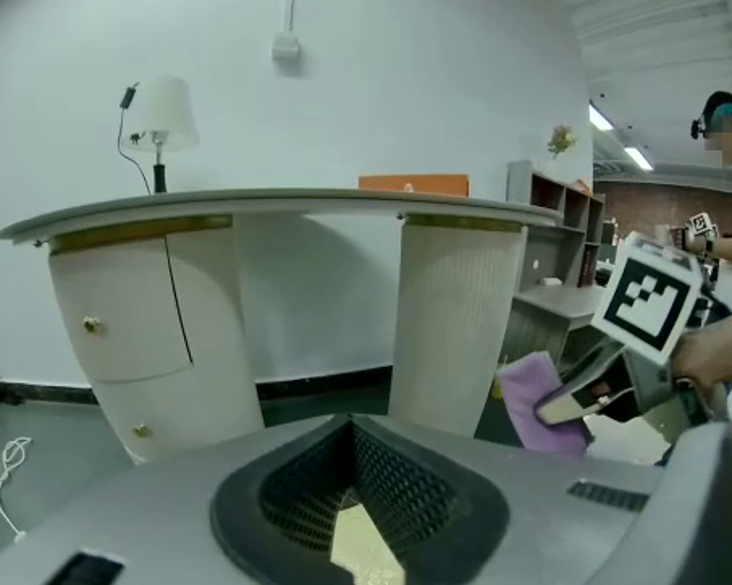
- What's the length of the vector from the white counter at pixel [288, 202] to the cloth at pixel [525, 380]? Reply in plain English.
- It's about 34.7cm.
- Estimate the camera's range to the white counter at pixel [288, 202]. Reply in plain English.
- The depth is 29.7cm.
- nearer the camera? the surface at [168, 251] or the cloth at pixel [525, 380]
Reply in plain English.
- Should be the cloth at pixel [525, 380].
